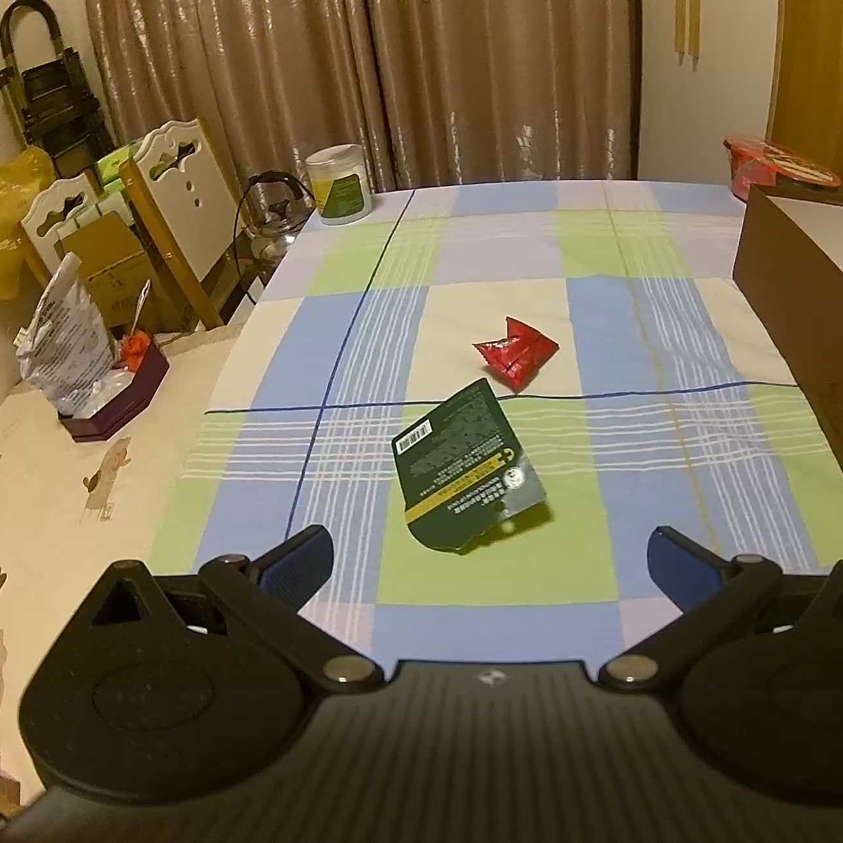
Work out how far the red-lidded bowl is from the camera's viewpoint. Reply in plain English. The range from the camera to the red-lidded bowl is 510 mm.
I'm wondering whether the dark green flat packet @ x=470, y=465 is less wide than 200 mm. Return a boolean. True
How far are the red-lidded bowl @ x=780, y=166 and the foil bag @ x=93, y=383 from each other? Reply in plain English. In the real scene, the red-lidded bowl and the foil bag are separated by 1309 mm, point to point.
Can you tell how far the dark green flat packet @ x=470, y=465 is from the camera? Reply in plain English. The dark green flat packet @ x=470, y=465 lies at roughly 311 mm from the camera.
Which one is less deep in the scene, the foil bag or the red snack packet @ x=515, y=354? Reply in plain English. Comparing how far the foil bag and the red snack packet @ x=515, y=354 are from the camera, the nearer is the red snack packet.
